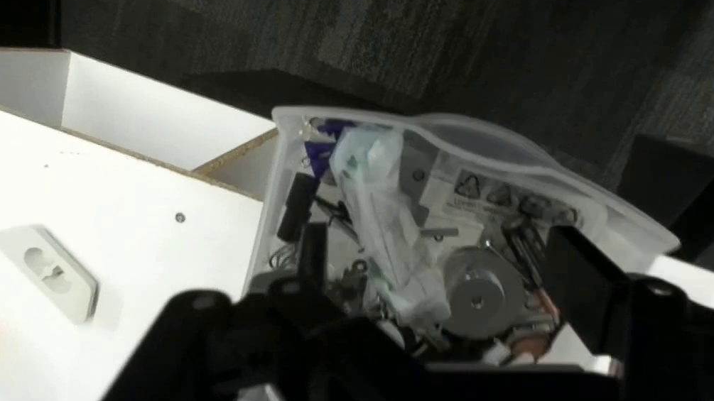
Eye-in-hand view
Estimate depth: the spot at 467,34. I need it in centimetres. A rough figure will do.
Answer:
Seen from the camera, the spot at 467,34 lies at a depth of 107 centimetres.
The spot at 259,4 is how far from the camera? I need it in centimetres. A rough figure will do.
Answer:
Looking through the camera, the spot at 259,4 is about 110 centimetres away.
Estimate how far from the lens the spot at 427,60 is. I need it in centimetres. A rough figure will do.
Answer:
Relative to the camera, the spot at 427,60 sits at a depth of 109 centimetres.
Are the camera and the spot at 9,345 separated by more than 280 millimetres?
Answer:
Yes.
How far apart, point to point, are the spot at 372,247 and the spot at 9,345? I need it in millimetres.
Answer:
The real-world distance between the spot at 372,247 and the spot at 9,345 is approximately 384 millimetres.
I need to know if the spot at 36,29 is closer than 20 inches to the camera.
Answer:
No.
